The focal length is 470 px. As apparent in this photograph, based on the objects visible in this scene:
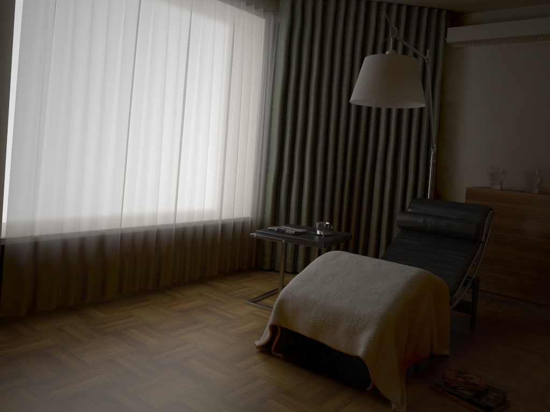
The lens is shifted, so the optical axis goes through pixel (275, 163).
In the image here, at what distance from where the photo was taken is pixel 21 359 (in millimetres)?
2245

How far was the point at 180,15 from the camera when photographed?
3.38 m

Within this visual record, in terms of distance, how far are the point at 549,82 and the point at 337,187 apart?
1964mm

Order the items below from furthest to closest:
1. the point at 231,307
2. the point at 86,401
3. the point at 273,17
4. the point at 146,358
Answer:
the point at 273,17, the point at 231,307, the point at 146,358, the point at 86,401

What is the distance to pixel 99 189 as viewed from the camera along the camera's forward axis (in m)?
3.00

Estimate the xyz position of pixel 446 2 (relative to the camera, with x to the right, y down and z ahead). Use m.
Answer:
(1.49, -1.40, 4.13)

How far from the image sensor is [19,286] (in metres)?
2.66

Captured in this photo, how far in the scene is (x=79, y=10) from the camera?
284cm

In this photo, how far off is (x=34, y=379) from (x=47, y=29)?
1.83m

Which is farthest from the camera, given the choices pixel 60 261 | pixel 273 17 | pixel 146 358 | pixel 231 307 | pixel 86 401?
pixel 273 17

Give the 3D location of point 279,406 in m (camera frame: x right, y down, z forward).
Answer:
(0.02, 1.03, 2.00)

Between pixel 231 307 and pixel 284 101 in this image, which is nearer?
pixel 231 307

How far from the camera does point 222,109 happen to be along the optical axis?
3.78 m

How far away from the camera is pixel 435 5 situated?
4.20 m

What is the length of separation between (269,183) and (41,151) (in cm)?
199

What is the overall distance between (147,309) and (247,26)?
7.74ft

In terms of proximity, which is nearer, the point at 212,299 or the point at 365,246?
the point at 212,299

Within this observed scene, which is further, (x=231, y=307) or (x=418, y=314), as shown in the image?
(x=231, y=307)

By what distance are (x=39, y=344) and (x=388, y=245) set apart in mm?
2980

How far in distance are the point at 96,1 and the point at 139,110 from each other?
72 cm

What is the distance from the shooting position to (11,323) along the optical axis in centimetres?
266

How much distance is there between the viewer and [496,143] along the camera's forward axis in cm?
419

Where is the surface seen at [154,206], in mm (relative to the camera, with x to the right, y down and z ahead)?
(-844, 301, 3319)
